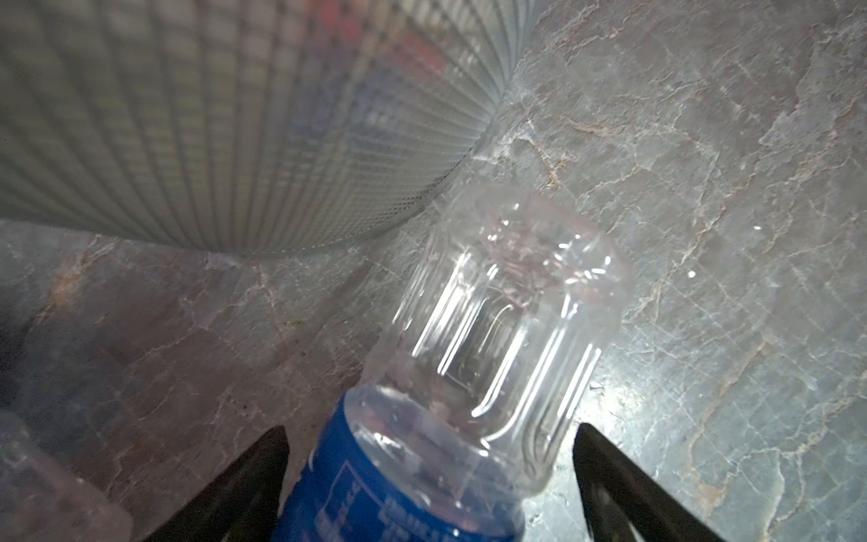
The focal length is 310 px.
* **end effector tip to the blue label at (x=389, y=495) distance:** 1.2 in.
